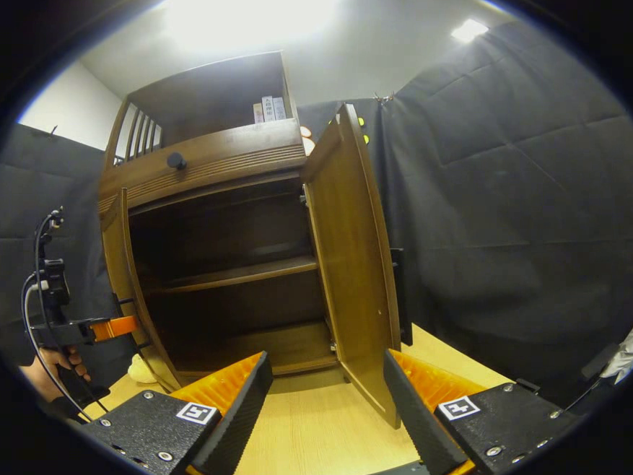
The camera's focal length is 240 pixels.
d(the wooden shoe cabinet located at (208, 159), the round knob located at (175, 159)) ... 78 mm
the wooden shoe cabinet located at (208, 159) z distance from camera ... 459 mm
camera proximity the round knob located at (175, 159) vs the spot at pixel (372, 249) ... the spot at pixel (372, 249)
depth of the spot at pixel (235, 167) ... 465 mm
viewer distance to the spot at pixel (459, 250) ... 766 mm
